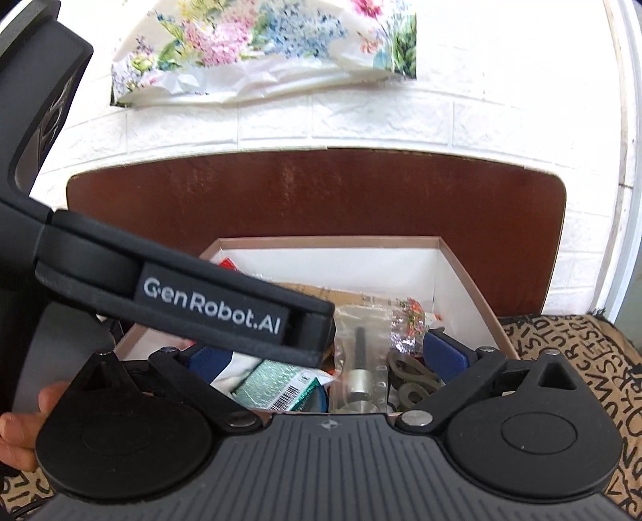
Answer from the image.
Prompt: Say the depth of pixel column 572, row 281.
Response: 16.9 inches

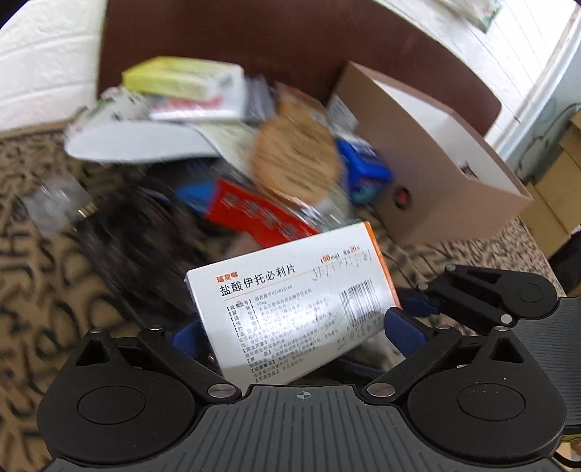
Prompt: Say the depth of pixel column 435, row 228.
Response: 11.0 inches

